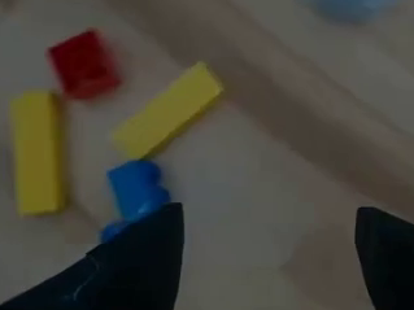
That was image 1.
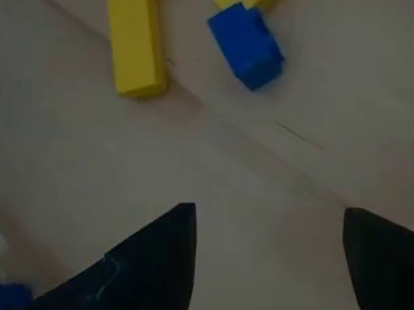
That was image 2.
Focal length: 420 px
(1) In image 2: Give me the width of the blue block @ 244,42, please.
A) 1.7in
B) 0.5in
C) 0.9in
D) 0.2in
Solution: C)
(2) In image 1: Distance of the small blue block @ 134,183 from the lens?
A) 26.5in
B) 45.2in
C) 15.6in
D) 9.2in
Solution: D)
